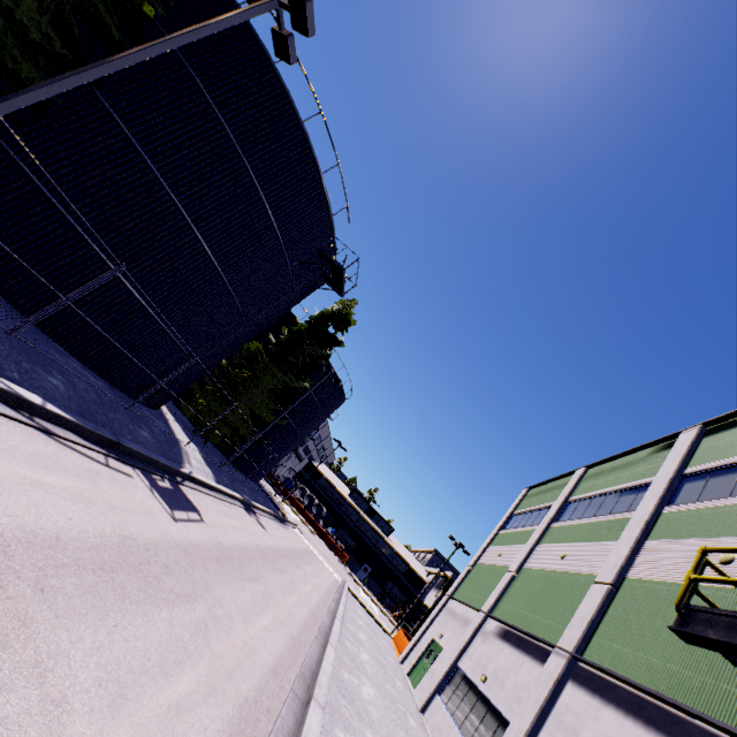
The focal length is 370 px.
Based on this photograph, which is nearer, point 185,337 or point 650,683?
point 650,683

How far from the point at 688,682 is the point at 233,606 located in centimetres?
983

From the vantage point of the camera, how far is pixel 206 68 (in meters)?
13.0

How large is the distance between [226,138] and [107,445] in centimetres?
1144

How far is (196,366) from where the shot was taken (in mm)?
18203

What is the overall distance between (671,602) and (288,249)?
1825 centimetres

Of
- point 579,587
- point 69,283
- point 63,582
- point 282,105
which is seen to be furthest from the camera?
point 282,105

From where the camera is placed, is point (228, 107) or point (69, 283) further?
point (228, 107)

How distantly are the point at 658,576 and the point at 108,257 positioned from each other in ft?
65.3

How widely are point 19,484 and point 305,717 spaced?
6.03 meters

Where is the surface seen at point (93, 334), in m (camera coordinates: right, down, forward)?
(-9.82, -1.22, 13.18)

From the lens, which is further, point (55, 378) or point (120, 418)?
point (120, 418)

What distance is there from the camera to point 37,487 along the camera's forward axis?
549 centimetres

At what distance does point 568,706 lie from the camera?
9.90 m

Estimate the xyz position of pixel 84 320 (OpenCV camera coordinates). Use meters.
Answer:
(-9.84, -1.66, 12.77)

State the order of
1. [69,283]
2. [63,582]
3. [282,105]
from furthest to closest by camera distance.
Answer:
[282,105] → [69,283] → [63,582]

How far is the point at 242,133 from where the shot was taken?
13953 millimetres

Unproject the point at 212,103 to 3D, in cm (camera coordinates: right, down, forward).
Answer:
(-560, -952, 1322)

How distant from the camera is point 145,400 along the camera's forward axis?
17.0m

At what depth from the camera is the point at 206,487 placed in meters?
15.3

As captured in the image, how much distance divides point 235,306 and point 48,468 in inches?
468

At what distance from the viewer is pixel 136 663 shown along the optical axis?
4.43 meters

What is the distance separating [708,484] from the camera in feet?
39.3
